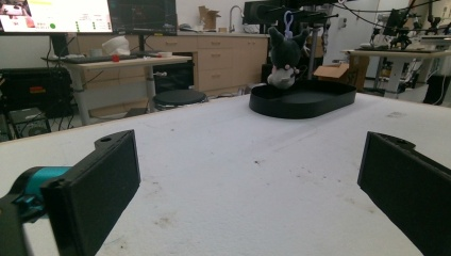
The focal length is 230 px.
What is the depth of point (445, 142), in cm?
33.3
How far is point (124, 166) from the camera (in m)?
0.080
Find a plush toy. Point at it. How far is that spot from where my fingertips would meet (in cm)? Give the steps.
Where the fingertips would meet: at (245, 143), depth ≈ 11.4 cm
Plush toy: at (287, 47), depth ≈ 48.5 cm
Forward = object depth - fingertip depth = 48.5 - 11.4 = 37.1 cm
Right of the fingertips ≈ 12.1 cm
Down from the fingertips ≈ -17.6 cm
Straight-line distance = sqrt(forward^2 + right^2 + down^2) = sqrt(37.1^2 + 12.1^2 + (-17.6)^2) = 42.8 cm
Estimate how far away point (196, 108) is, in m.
0.478
